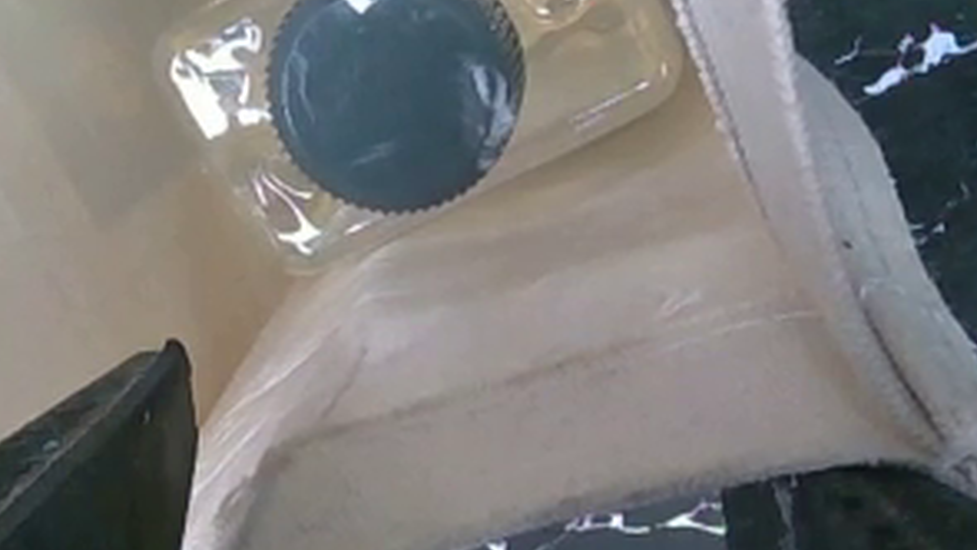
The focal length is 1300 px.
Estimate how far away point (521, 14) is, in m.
0.188
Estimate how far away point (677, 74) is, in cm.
19.5
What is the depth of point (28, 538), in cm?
9.6
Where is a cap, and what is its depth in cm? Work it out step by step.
Pixel: (399, 67)
Endpoints: (269, 82), (524, 82)
Size in the image = 524 - 269 = 255 px
True size ≈ 3.6 cm
Distance = focal length · true size / size in the image = 1300 · 3.6 / 255 = 18.4 cm
